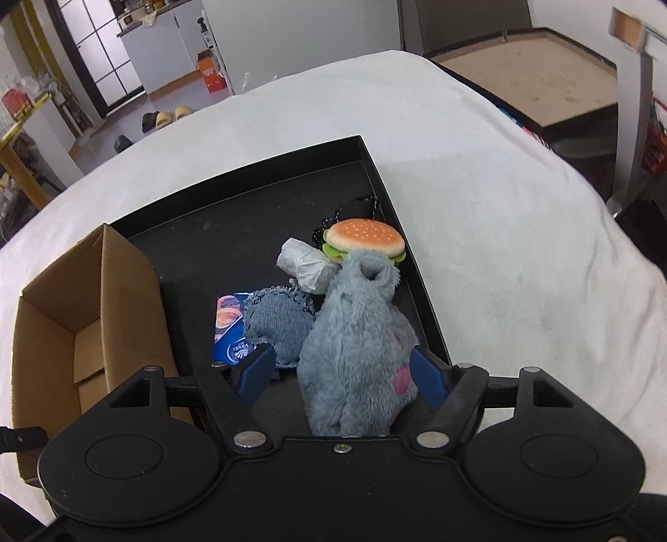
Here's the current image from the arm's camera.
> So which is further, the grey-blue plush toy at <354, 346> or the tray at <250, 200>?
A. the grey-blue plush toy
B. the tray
B. the tray
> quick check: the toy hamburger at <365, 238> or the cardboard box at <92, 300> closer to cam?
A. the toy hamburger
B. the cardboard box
A. the toy hamburger
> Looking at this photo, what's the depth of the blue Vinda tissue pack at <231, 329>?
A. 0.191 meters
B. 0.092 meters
A. 0.191 meters
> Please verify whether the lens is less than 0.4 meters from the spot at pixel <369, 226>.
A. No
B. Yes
B. Yes
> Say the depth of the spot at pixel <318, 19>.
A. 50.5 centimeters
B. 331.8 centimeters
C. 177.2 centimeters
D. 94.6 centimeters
D. 94.6 centimeters
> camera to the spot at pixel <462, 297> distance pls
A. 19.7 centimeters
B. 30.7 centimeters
A. 19.7 centimeters
